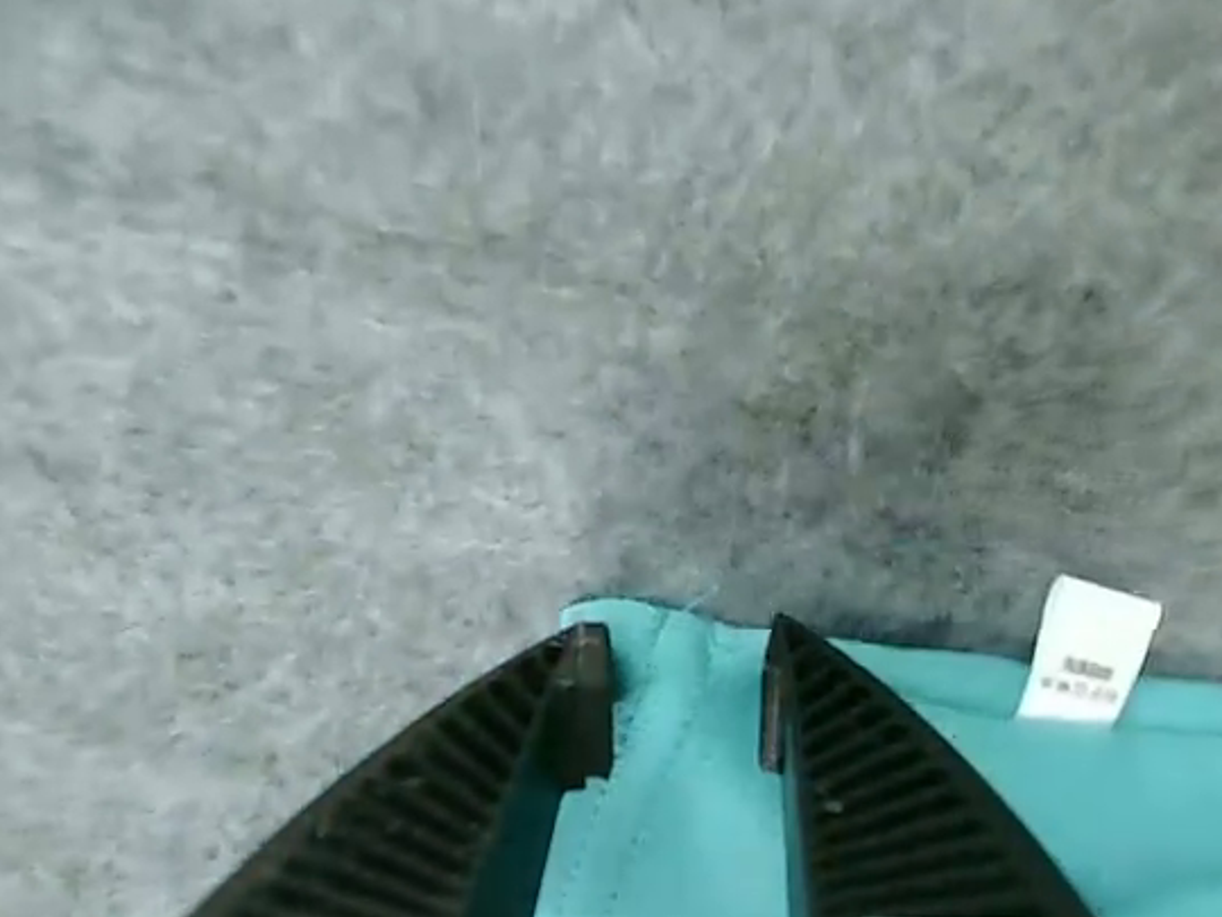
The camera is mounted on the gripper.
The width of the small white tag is 0.5 inches.
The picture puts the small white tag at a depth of 5.3 inches.
